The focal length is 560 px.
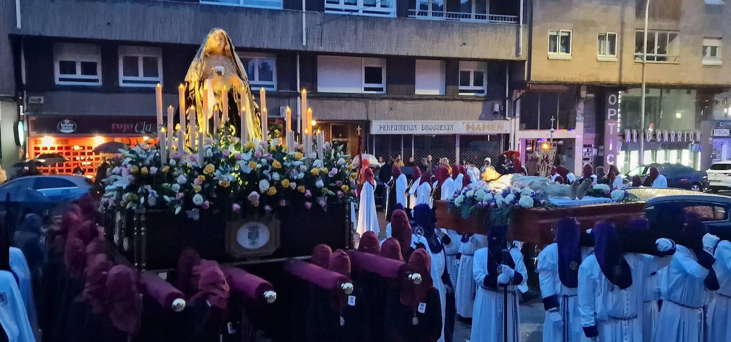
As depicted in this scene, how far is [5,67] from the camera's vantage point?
60.6 feet

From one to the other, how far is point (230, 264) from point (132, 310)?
103 cm

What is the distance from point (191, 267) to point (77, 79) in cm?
1835

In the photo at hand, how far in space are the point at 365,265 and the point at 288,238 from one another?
807 mm

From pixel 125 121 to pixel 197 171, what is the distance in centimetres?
1742

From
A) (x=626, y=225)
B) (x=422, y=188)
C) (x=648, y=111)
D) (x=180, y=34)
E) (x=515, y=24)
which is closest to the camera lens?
(x=626, y=225)

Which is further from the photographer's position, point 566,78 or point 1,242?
point 566,78

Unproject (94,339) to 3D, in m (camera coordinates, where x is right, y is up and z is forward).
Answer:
(-1.94, -1.20, 4.02)

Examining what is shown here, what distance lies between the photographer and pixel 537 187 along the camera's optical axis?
26.1 ft

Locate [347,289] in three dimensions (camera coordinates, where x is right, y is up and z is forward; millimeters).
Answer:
(-132, -880, 4180)

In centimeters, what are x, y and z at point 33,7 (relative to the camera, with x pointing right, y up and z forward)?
(-1089, 536, 1842)

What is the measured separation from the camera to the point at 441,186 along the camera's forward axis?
43.7 ft

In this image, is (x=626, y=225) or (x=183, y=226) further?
(x=626, y=225)

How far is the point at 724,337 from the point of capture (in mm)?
5742

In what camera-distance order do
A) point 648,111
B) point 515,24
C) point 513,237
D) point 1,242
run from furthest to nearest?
point 648,111 → point 515,24 → point 513,237 → point 1,242

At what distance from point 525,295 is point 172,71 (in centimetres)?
1689

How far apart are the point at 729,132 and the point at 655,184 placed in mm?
19212

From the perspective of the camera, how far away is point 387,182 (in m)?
15.6

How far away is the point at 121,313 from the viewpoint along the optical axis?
389 centimetres

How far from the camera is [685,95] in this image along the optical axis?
2956 cm

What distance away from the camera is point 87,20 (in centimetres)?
1898

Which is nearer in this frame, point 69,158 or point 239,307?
point 239,307

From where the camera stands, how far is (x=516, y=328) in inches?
232
